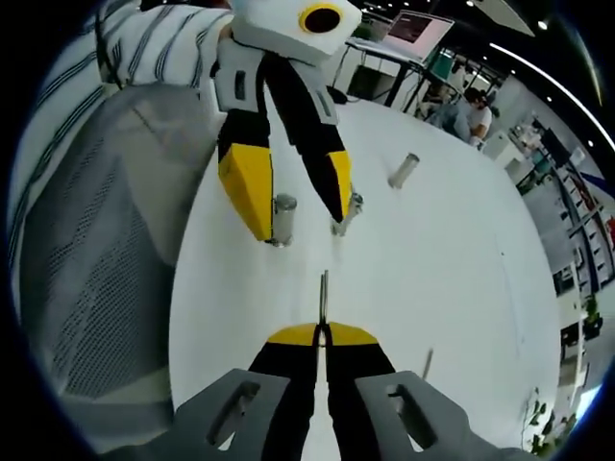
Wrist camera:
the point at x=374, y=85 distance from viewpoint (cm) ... 178
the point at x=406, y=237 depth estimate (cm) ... 26
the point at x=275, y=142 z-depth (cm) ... 30
